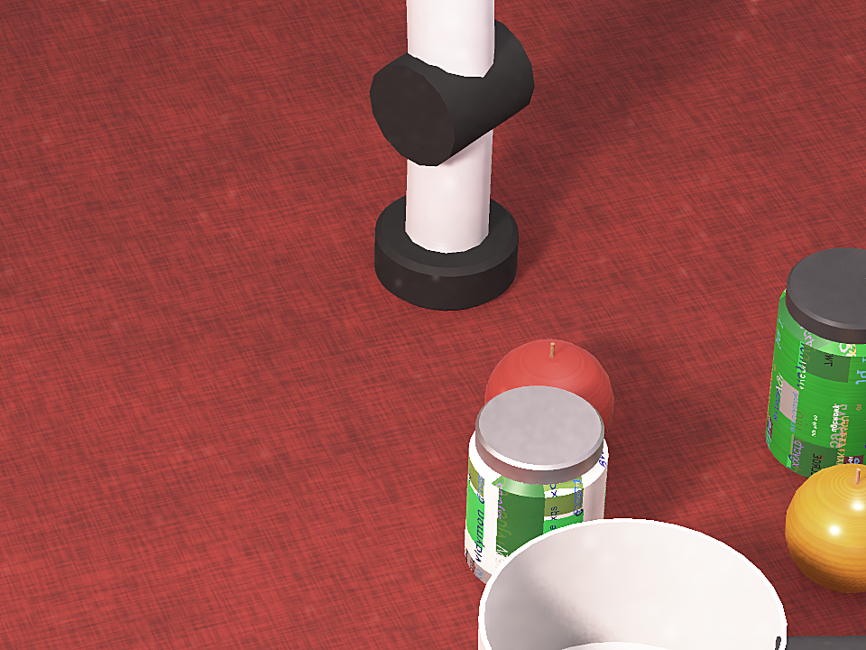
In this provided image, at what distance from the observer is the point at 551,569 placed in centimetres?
229.7

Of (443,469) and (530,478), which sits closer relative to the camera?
(530,478)

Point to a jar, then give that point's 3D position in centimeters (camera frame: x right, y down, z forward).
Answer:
(531, 471), at (5.6, 8.4, 231.3)

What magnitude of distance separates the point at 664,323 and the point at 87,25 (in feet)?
1.641

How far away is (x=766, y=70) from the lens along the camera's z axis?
9.186 feet

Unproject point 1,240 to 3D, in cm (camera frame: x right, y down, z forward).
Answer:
(-28.0, -5.5, 262.9)

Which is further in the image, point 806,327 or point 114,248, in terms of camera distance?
point 114,248

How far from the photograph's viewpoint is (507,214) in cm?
260.8

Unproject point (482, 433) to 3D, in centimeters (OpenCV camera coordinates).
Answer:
(2.8, 6.3, 233.2)

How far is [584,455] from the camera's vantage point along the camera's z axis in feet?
7.612

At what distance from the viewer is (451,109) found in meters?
2.480

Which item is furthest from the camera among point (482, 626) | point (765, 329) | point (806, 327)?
point (765, 329)

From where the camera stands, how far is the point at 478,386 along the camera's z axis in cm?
252.7

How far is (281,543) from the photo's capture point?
2410mm

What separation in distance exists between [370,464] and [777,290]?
31.6 cm

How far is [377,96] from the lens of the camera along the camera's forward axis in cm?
251.9

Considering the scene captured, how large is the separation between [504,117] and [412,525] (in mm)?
275

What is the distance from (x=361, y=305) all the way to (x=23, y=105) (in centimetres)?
31.2
